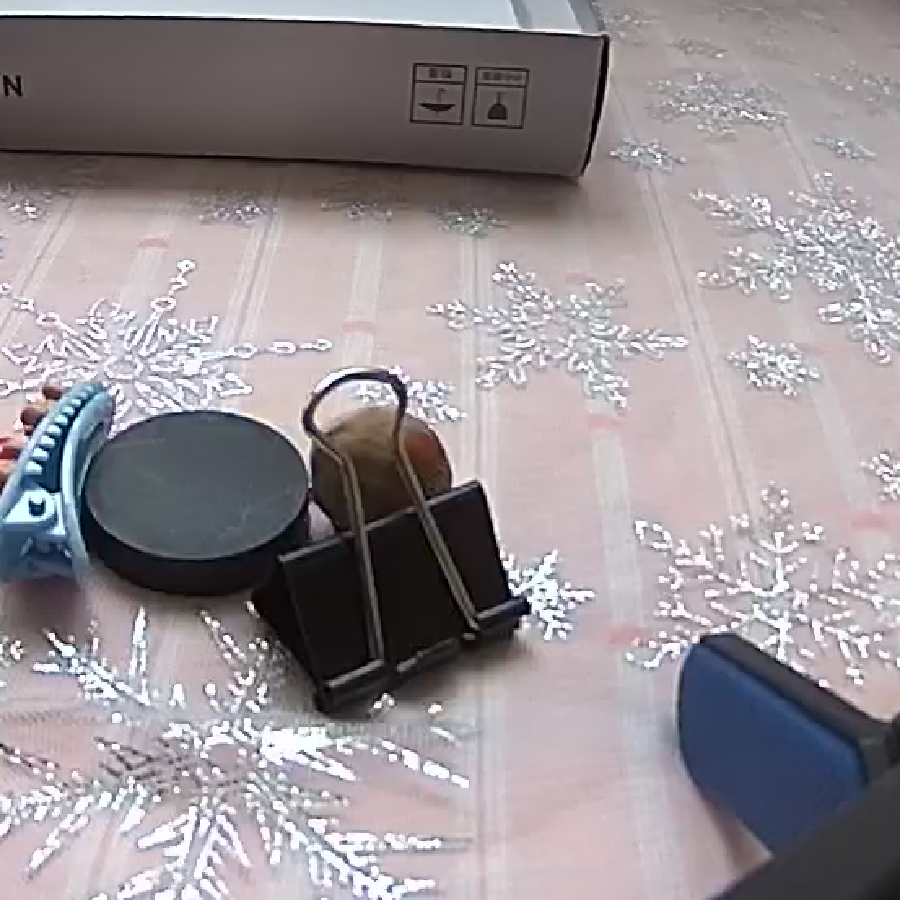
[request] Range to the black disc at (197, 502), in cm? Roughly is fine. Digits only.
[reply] 17
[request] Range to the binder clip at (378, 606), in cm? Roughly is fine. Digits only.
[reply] 16
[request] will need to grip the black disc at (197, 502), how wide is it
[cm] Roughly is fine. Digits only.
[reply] 3
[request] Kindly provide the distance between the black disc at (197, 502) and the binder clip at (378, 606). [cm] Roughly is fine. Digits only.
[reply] 3
